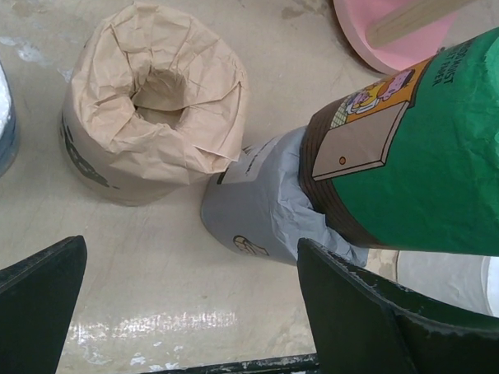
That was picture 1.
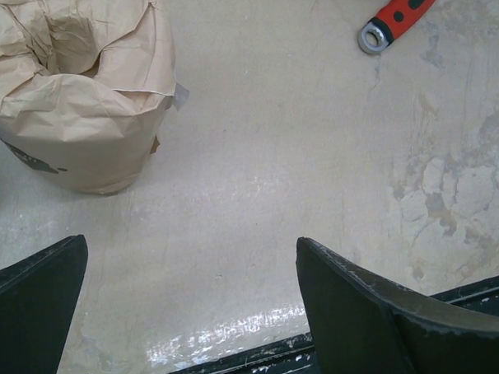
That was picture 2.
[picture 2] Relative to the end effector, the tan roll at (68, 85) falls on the left.
